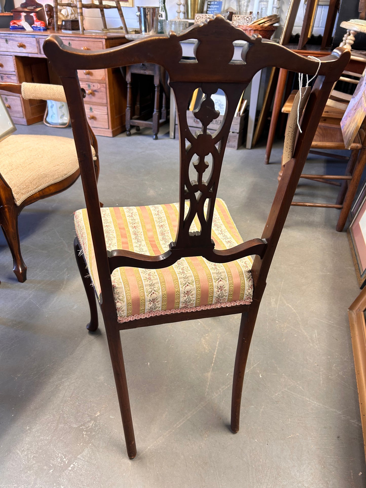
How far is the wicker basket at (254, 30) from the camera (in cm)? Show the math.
Opposite edges: (237, 27), (276, 29)
Physical size ≈ 29.8 cm
Size in the image = √((276 − 237)² + (29 − 27)²) = 39 px
Focal length ≈ 350 px
Depth = focal length × physical size ÷ size in the image = 350 × 29.8 ÷ 39 = 267.4 cm
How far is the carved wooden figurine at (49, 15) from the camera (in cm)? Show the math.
Opposite edges: (48, 3), (51, 28)
Physical size ≈ 23.7 cm
Size in the image = √((51 − 48)² + (28 − 3)²) = 25 px
Depth = focal length × physical size ÷ size in the image = 350 × 23.7 ÷ 25 = 331.8 cm
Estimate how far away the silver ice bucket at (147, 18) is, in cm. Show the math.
Opposite edges: (147, 6), (147, 34)
Physical size ≈ 23.5 cm
Size in the image = 34 − 6 = 28 px
Depth = focal length × physical size ÷ size in the image = 350 × 23.5 ÷ 28 = 293.8 cm
